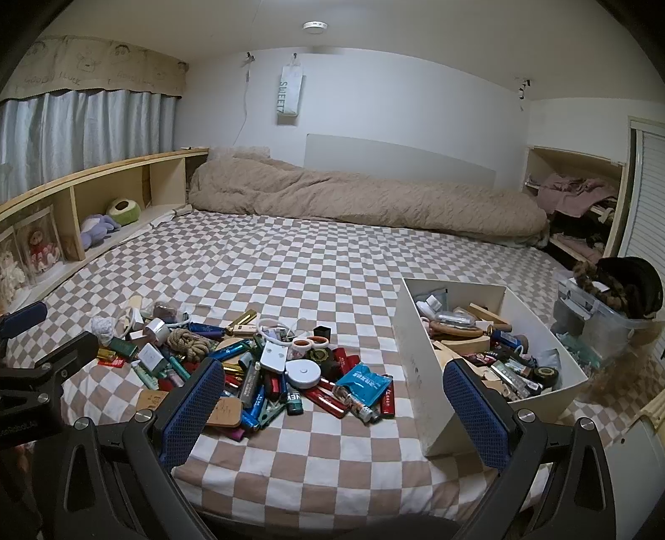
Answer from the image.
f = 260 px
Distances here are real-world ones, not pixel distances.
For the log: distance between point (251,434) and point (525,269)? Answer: 110.4 cm
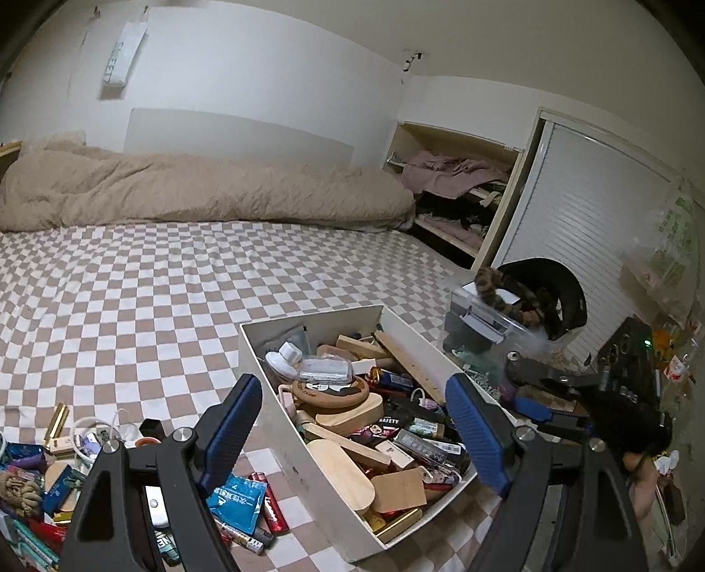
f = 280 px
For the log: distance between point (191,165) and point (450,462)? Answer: 115.0 cm
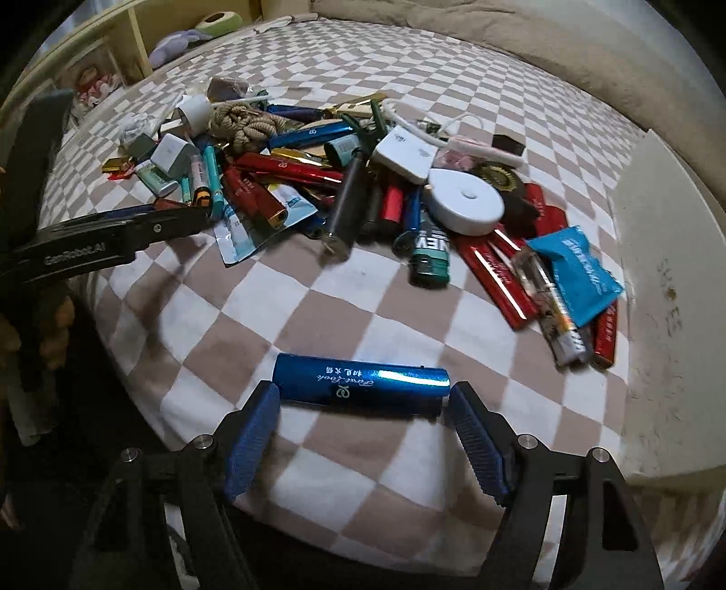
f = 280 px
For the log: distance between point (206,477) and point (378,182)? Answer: 18.0 cm
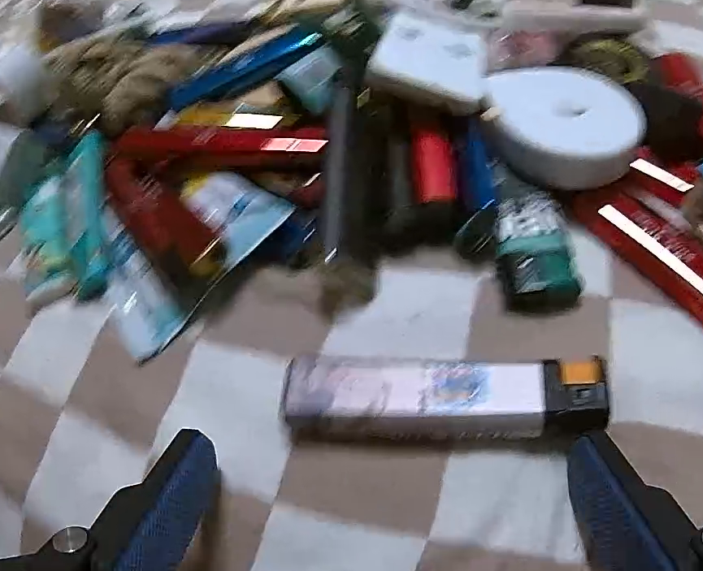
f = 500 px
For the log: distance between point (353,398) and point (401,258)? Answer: 5.1 cm
